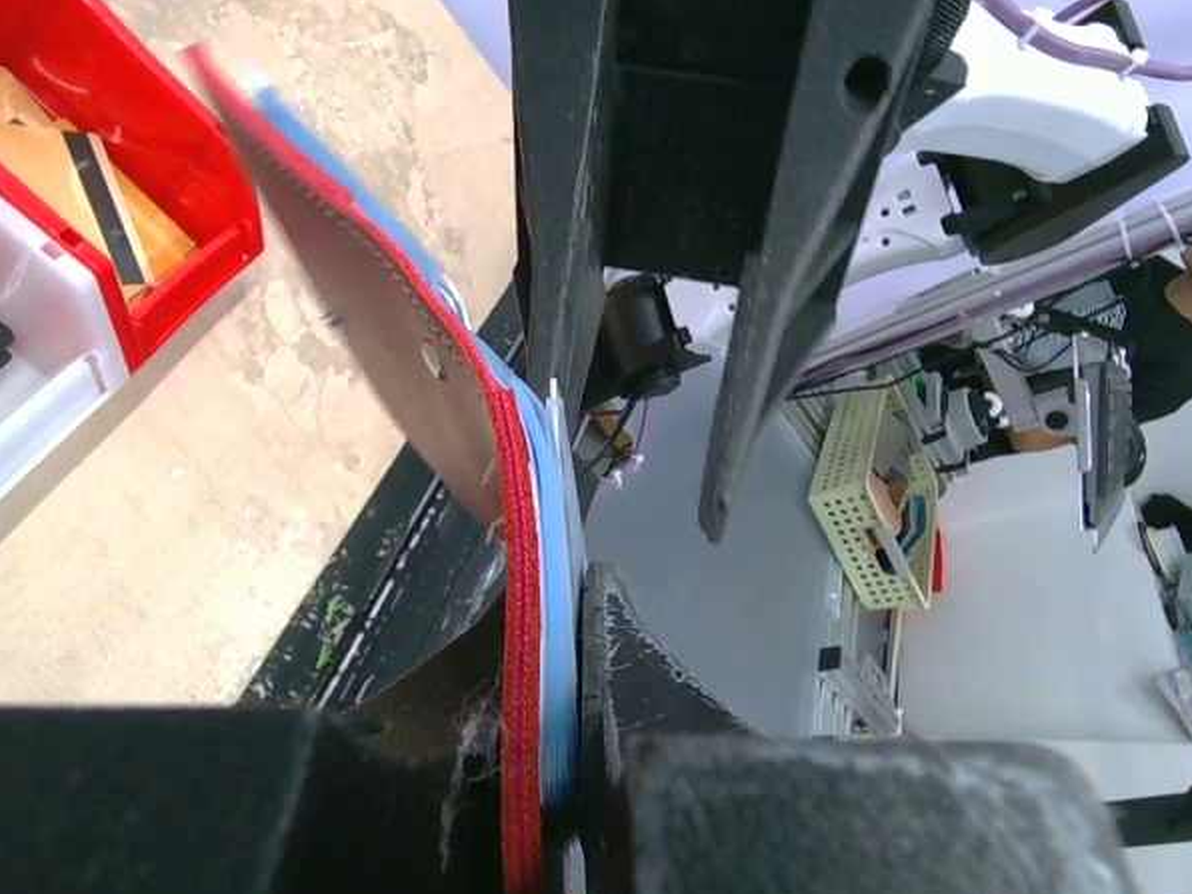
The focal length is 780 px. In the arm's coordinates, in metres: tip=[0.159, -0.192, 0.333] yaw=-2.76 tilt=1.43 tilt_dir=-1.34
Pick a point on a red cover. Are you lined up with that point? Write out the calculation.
Red cover: at (429, 373)
Going straight down, the gripper lands at: (47, 760)
Error right in the image ~ -0.049 m, ignoring height (the point only appears right of the landing spot because of the viewpoint)
Error up in the image ~ 0.012 m
Image right, in the arm's axes = (cos(yaw), sin(yaw)) = (cos(-2.76), sin(-2.76)) = (-0.928, -0.372)
Image up, in the arm's axes = (-sin(yaw), cos(yaw)) = (0.372, -0.928)
Move = error right * image right + error up * image up = -0.049 * (-0.928, -0.372) + 0.012 * (0.372, -0.928) = (0.050, 0.007) m
Target = tip + move = (0.159, -0.192) + (0.050, 0.007) = (0.209, -0.185) m
Length of the move = sqrt(0.050**2 + 0.007**2) = 0.050 m
Lined up (within 0.02 m)? 0.050 >= 0.02, so no
